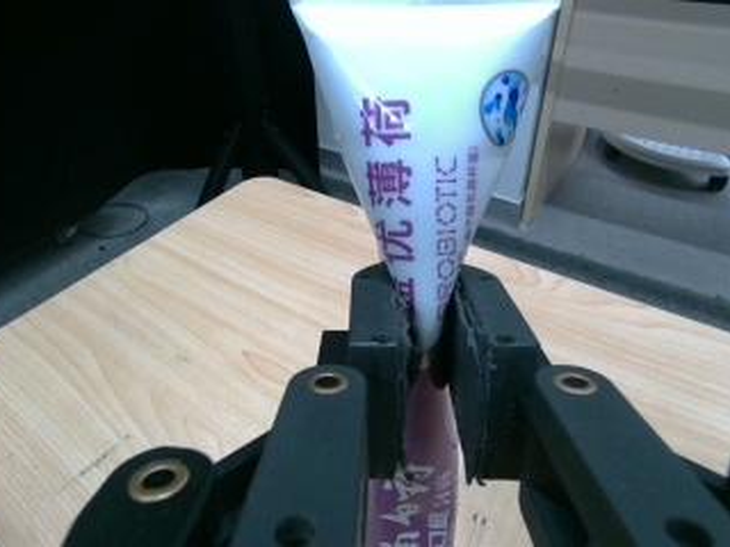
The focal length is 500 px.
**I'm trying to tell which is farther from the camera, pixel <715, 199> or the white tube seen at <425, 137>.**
pixel <715, 199>

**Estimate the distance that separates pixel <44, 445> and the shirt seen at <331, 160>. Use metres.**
I can't tell, because I don't see any shirt.

